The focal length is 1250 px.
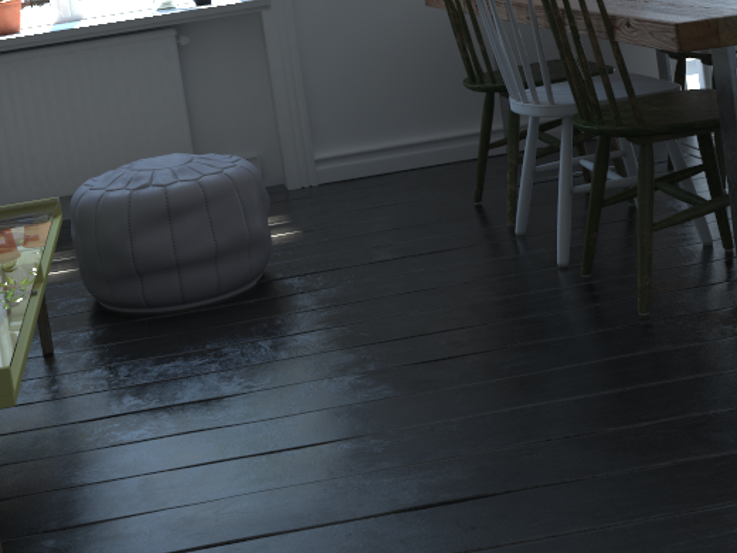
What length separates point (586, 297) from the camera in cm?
330

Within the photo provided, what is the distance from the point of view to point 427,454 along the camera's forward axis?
252 centimetres

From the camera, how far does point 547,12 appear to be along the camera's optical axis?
10.3 ft

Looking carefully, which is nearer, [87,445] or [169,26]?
[87,445]

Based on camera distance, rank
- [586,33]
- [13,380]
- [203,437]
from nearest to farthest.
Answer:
[13,380], [203,437], [586,33]

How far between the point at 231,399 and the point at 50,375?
58 centimetres

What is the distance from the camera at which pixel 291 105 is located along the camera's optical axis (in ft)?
16.1

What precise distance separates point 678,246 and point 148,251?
1472 millimetres

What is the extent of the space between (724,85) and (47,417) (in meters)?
1.69

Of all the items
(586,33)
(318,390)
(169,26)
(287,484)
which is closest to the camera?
(287,484)

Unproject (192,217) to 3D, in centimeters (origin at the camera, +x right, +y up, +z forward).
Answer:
(-50, 16, 354)

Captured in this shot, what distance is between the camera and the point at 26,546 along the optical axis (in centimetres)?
233

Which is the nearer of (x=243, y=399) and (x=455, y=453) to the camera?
(x=455, y=453)

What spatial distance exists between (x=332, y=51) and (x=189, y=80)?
1.93ft

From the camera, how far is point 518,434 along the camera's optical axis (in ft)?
8.38

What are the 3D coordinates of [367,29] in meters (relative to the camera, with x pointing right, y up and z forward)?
(0.01, 0.97, 4.90)

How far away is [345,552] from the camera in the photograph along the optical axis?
219 centimetres

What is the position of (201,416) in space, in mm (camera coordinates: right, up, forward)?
(-368, -303, 2831)

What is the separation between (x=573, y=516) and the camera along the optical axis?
223cm

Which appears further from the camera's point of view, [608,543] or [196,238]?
[196,238]

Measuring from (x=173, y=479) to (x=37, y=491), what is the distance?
278 mm

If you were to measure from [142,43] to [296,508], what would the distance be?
9.33ft

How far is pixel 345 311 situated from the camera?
11.2 feet
